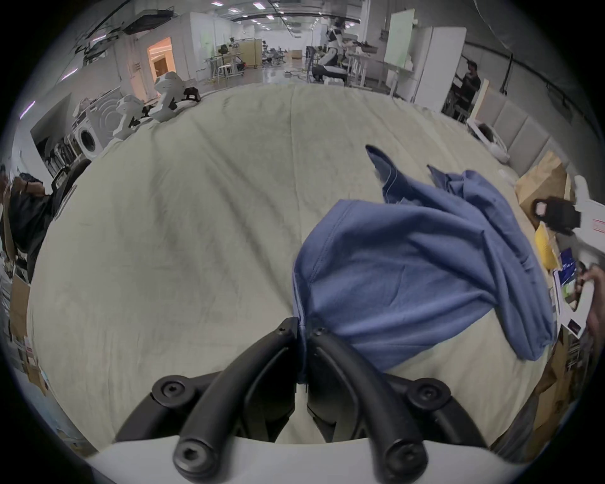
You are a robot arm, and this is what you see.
Give me the difference in range between the spot at column 314, row 115 and the spot at column 280, row 306, the first being farther. (Unit: millimetres) Looks like 195 mm.
Is the spot at column 182, row 138 or is the spot at column 390, row 234 the farther one from the camera? I think the spot at column 182, row 138.
If I'm looking through this camera, how far away is the spot at column 268, row 197 in millimetres? Maybe 189 mm.
From where this photo was taken, how far away is the spot at column 273, row 144 in millimetres? About 249 mm from the camera.
How far apart are the spot at column 273, row 144 and the spot at column 268, row 197 in real space, point to point in millimetres? approx 119 mm
Please report the distance between the lens and the spot at column 228, row 313. (Unit: millimetres) I'd estimate 127 mm.
How distant is the spot at column 314, row 115 from the spot at column 228, row 313 in millimetres? Looks like 398 mm.
